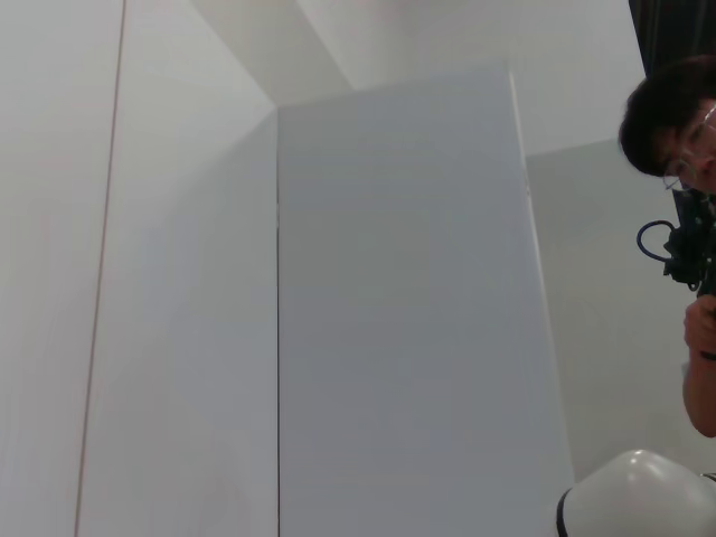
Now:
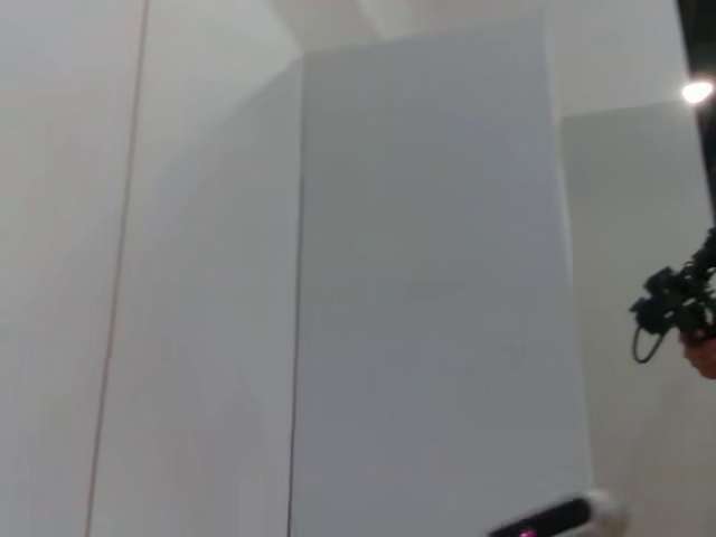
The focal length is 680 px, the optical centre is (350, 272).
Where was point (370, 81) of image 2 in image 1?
[344, 130]
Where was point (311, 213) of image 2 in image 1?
[291, 261]
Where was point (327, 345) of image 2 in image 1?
[311, 393]
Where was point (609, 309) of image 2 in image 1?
[591, 341]
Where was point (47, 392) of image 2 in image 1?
[27, 461]
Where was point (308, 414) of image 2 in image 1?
[295, 465]
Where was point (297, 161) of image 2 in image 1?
[274, 211]
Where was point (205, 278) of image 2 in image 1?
[186, 333]
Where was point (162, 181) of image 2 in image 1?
[140, 240]
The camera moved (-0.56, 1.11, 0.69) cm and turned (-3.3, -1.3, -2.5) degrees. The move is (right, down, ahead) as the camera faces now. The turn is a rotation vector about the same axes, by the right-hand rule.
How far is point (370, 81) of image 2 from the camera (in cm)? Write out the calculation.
Same point in image 1: (344, 130)
Lens distortion: small
With the camera's turn undone = (344, 130) rotated by (3.3, 1.3, 2.5) degrees = (367, 89)
Disparity in y = 89 - 81 = 8 px, too small to triangulate
Depth by eye ≈ 108.6 cm
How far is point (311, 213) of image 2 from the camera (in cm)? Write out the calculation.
Same point in image 1: (291, 261)
Lens distortion: small
With the camera's turn undone = (291, 261) rotated by (3.3, 1.3, 2.5) degrees = (308, 220)
Disparity in y = 220 - 213 = 7 px, too small to triangulate
Depth by eye ≈ 103.8 cm
